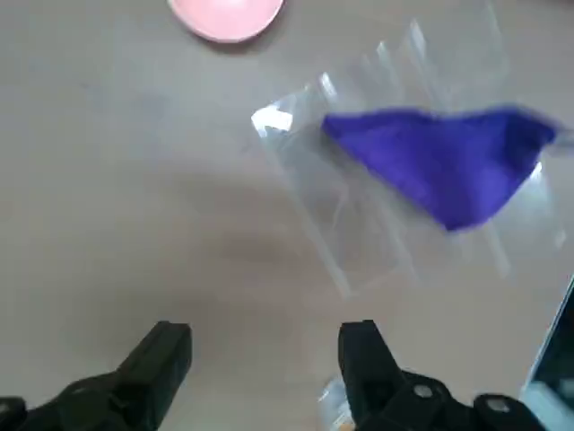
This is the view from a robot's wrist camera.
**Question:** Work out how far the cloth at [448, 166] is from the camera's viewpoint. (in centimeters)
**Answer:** 36.8

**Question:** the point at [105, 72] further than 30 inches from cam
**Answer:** Nope.

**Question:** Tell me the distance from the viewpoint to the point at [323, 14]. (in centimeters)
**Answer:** 44.1

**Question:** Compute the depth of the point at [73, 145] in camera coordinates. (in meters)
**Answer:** 0.442

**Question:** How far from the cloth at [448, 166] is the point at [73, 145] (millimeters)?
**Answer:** 455

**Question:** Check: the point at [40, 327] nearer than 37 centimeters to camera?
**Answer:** Nope.

